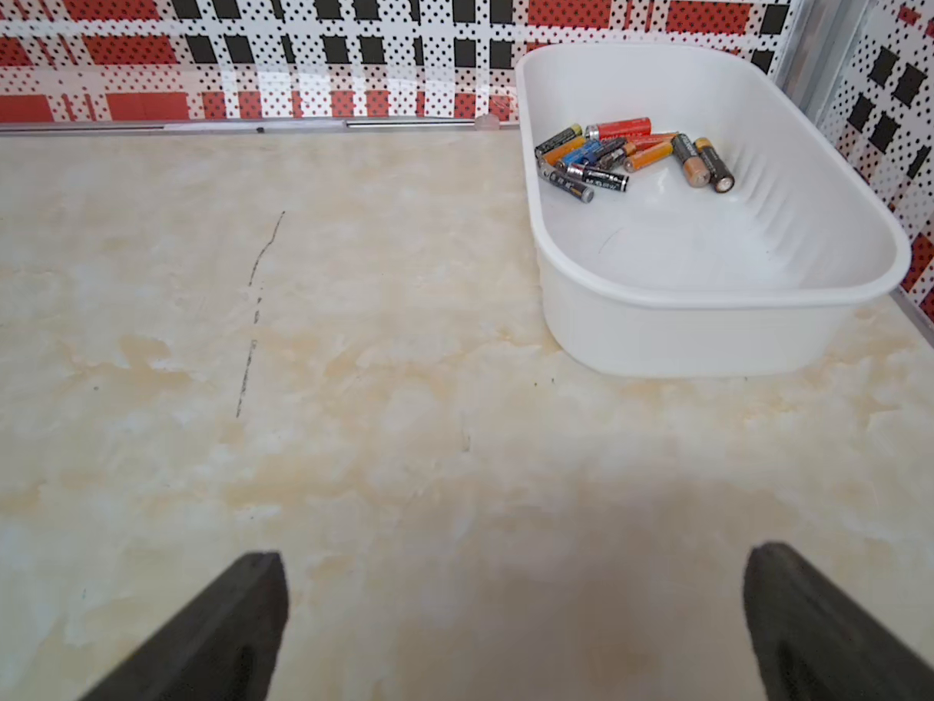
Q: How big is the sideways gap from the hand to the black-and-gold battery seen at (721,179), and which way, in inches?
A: About 5.7 inches to the right.
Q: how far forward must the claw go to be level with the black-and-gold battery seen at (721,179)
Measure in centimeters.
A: Roughly 29.2 centimeters ahead of the tips.
